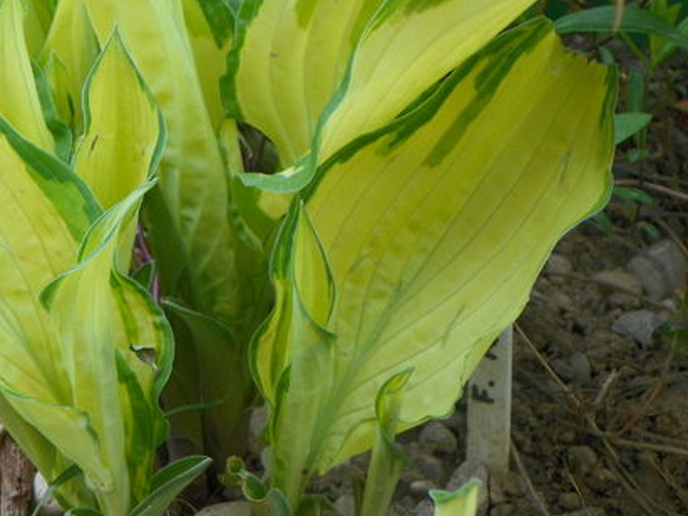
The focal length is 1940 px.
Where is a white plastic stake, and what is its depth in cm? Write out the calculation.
Pixel: (491, 406)
Edge pixels: (486, 466), (503, 330)
Size in pixels = √((503 − 486)² + (466 − 330)²) = 137 px
Real size ≈ 6.3 cm
Depth = focal length × real size ÷ size in pixels = 1940 × 6.3 ÷ 137 = 89.2 cm
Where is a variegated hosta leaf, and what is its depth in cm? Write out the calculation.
Pixel: (426, 245)
Edge pixels: (272, 479), (576, 57)
Size in pixels = √((576 − 272)² + (479 − 57)²) = 520 px
Real size ≈ 21.7 cm
Depth = focal length × real size ÷ size in pixels = 1940 × 21.7 ÷ 520 = 81.0 cm
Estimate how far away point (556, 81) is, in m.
0.798
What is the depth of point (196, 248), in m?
0.850
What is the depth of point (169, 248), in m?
0.857
